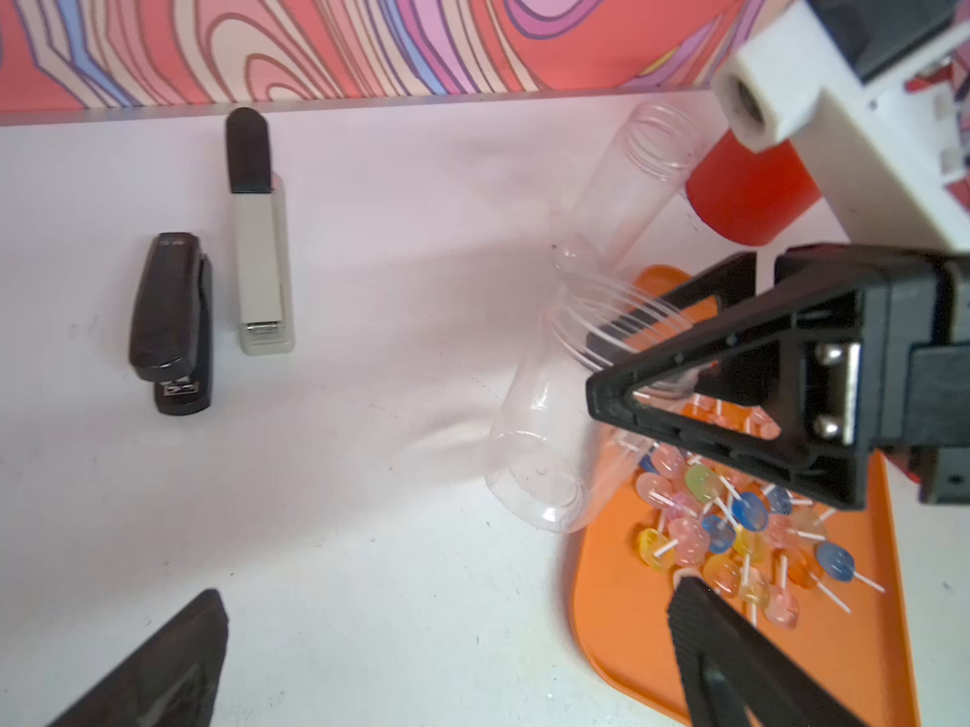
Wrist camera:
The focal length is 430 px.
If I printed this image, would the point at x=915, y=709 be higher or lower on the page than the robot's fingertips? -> lower
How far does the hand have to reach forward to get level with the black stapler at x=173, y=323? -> approx. 5.9in
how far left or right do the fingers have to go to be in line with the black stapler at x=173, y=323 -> left 5.4in
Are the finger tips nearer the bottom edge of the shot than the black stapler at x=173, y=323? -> yes
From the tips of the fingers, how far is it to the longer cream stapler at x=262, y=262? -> approx. 8.8in
